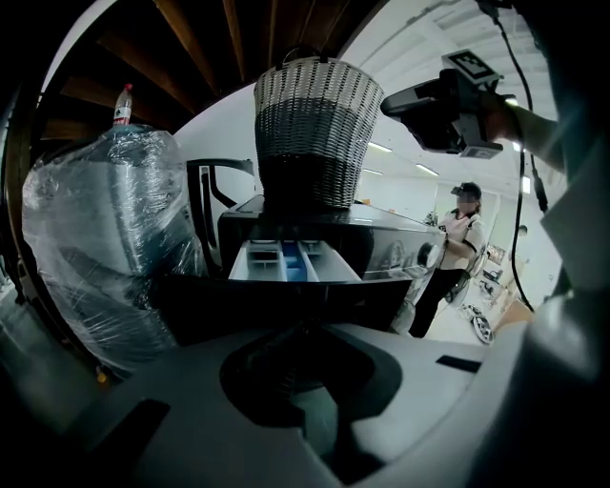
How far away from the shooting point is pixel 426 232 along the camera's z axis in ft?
0.978

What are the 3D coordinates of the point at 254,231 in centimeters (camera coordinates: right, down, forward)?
(-7.9, -2.3, 22.7)

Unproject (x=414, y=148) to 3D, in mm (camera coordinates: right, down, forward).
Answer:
(2755, -2419, 2647)

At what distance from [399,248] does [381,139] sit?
12.374 feet

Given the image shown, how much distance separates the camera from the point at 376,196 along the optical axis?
497.1 cm

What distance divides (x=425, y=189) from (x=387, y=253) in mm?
6504

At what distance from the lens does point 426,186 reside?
4326 millimetres

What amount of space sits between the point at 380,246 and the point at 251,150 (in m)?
1.590

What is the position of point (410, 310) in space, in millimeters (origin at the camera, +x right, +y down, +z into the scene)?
(311, 190, 341)

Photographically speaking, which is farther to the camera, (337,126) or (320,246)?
(337,126)

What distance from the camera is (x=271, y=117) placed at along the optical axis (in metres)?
0.318

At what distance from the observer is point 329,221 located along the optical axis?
242 mm

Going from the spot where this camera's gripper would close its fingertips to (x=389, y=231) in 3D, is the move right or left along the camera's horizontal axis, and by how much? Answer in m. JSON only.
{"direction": "right", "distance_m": 0.164}

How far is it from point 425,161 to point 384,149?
1.563 metres

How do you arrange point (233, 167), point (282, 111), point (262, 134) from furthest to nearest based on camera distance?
point (233, 167) > point (262, 134) > point (282, 111)

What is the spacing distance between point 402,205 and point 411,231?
20.561ft

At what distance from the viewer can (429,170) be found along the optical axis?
3.501 meters

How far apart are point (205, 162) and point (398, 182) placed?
6210 millimetres

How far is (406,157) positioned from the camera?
127.18 inches

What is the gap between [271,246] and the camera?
222 millimetres

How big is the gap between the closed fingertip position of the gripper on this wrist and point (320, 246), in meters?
0.137

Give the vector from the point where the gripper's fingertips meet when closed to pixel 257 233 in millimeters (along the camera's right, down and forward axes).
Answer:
(-82, -72, 118)

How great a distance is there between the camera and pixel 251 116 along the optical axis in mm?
1121

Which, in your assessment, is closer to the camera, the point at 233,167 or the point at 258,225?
the point at 258,225

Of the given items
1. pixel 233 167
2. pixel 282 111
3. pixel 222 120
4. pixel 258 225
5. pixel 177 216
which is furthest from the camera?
pixel 222 120

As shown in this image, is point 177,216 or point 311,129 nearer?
point 311,129
